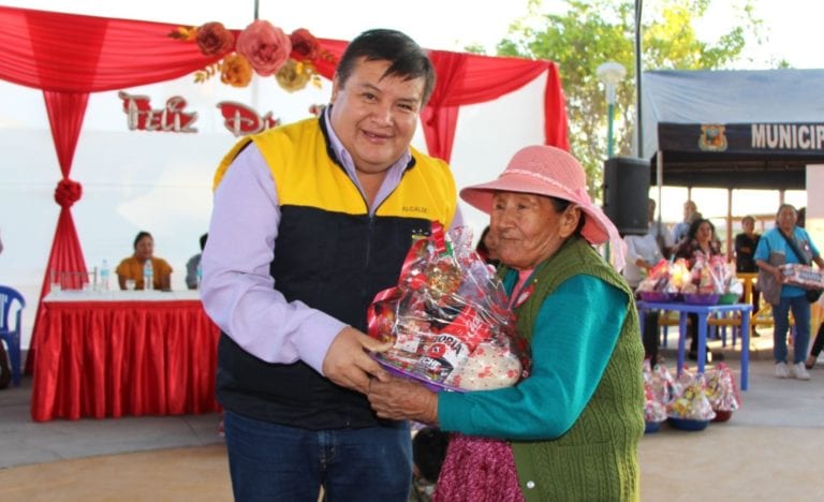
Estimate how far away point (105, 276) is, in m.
6.430
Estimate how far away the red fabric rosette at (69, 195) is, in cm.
749.6
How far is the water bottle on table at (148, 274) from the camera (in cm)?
670.5
